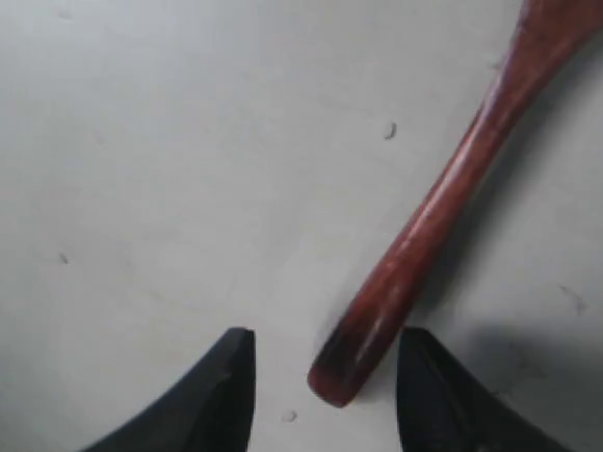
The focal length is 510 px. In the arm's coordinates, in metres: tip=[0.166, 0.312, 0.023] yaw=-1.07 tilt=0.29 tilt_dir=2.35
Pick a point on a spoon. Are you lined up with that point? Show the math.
Spoon: at (553, 28)
Where the gripper would land: (341, 335)
Gap right in the image ≈ 0.037 m
Gap up in the image ≈ 0.073 m
Image right, in the arm's axes = (cos(yaw), sin(yaw)) = (cos(-1.07), sin(-1.07)) = (0.480, -0.877)
Image up, in the arm's axes = (-sin(yaw), cos(yaw)) = (0.877, 0.480)
Move = gap right * image right + gap up * image up = 0.037 * (0.480, -0.877) + 0.073 * (0.877, 0.480) = (0.082, 0.003) m
Target = tip + move = (0.166, 0.312) + (0.082, 0.003) = (0.248, 0.315) m
Distance to move = sqrt(0.082^2 + 0.003^2) = 0.082 m
Lined up (within 0.02 m)? 0.082 >= 0.02, so no
